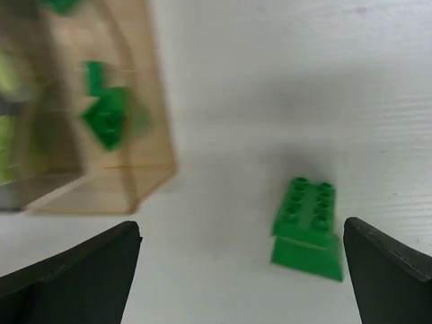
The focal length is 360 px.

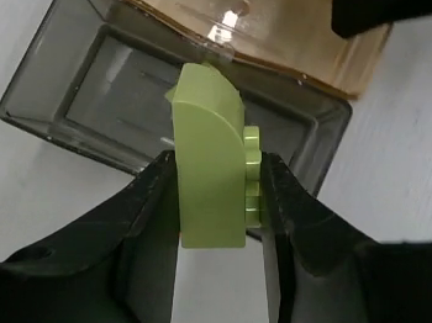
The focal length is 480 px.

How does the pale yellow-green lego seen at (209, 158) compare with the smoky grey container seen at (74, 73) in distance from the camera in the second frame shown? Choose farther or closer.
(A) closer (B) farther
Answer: (A)
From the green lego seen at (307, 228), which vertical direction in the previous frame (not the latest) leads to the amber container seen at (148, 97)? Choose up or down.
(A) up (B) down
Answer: (A)
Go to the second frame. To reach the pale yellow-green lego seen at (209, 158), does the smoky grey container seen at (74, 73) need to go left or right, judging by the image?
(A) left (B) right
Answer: (B)
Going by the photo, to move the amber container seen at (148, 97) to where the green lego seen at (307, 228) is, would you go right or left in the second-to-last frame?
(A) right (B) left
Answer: (A)
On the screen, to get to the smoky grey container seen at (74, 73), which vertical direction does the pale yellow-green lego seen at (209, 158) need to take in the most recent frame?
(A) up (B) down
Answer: (A)
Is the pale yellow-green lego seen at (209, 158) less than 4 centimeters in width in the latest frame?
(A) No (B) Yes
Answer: (B)
